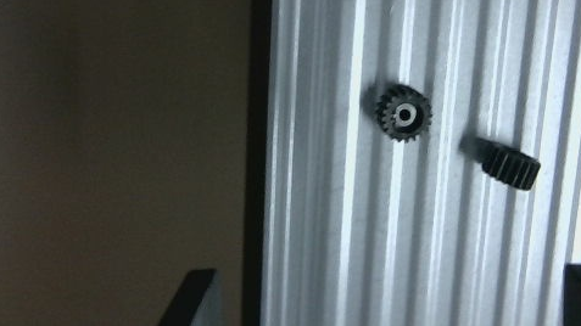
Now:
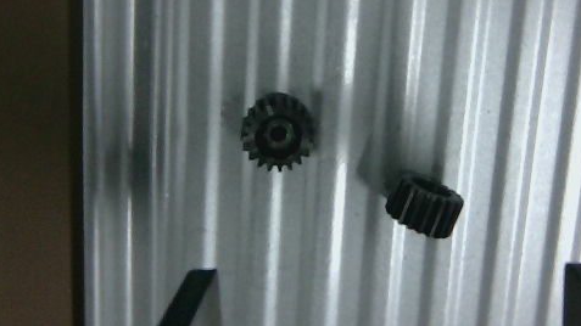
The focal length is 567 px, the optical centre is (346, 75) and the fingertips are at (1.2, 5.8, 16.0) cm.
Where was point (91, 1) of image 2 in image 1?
[277, 19]
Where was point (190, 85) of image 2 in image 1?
[337, 79]
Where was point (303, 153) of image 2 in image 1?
[424, 129]
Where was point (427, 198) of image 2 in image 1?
[518, 159]
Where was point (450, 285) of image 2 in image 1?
[524, 228]
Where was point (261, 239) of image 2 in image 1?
[385, 194]
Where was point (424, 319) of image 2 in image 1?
[505, 255]
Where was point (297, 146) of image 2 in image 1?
[419, 124]
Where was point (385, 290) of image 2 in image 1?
[476, 233]
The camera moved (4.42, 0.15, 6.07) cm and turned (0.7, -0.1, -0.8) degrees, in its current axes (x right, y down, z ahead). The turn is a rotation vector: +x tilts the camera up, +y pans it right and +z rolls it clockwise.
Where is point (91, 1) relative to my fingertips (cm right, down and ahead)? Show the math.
In image 1: (277, 19)
Lens distortion: small
With the camera's turn undone = (277, 19) rotated by (-0.7, 0.1, 0.8) degrees = (279, 25)
Shift in x = 279 - 91 = 188 px
Pixels from centre = 279 - 346 = -67 px
Depth = (focal length · move right - pixels from centre · move ahead) / shift = (567 · 4.42 - (-67) · 6.07) / 188 = (2506.14 - (-406.69)) / 188 = 2912.83 / 188 = 15.5 cm
Right of the camera = (x - centre x) · depth / focal length = (91 - 346) · 15.5 / 567 = -7.0 cm
Down from the camera = (y - centre y) · depth / focal length = (1 - 75) · 15.5 / 567 = -2.0 cm
Offset = (right, down, depth) - fingertips = (-7.0, -2.0, 15.5) - (1.2, 5.8, 16.0) = (-8.2, -7.8, -0.5) cm
Between the fingers? no
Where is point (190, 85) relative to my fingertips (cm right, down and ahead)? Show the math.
In image 1: (337, 79)
Lens distortion: small
With the camera's turn undone = (337, 79) rotated by (-0.7, 0.1, 0.8) degrees = (338, 86)
Shift in x = 338 - 190 = 148 px
Pixels from centre = 338 - 346 = -8 px
Depth = (focal length · move right - pixels from centre · move ahead) / shift = (567 · 4.42 - (-8) · 6.07) / 148 = (2506.14 - (-48.56)) / 148 = 2554.7 / 148 = 17.3 cm
Right of the camera = (x - centre x) · depth / focal length = (190 - 346) · 17.3 / 567 = -4.8 cm
Down from the camera = (y - centre y) · depth / focal length = (85 - 75) · 17.3 / 567 = 0.3 cm
Offset = (right, down, depth) - fingertips = (-4.8, 0.3, 17.3) - (1.2, 5.8, 16.0) = (-6.0, -5.5, 1.3) cm
Between the fingers? no
